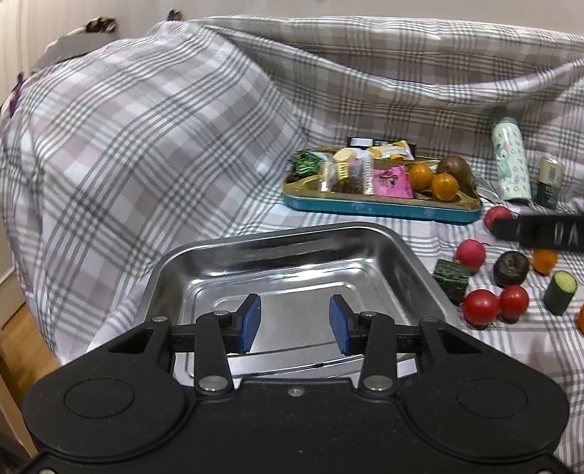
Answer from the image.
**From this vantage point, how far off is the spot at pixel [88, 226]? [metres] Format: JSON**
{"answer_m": 0.241}

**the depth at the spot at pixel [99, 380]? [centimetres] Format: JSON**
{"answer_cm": 5.1}

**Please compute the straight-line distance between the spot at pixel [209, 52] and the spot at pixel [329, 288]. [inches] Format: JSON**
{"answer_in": 18.3}

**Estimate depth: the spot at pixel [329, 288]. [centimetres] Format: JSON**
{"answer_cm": 26.6}

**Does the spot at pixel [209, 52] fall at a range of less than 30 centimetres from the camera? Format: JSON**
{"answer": false}

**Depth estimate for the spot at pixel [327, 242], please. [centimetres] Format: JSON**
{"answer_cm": 29.3}

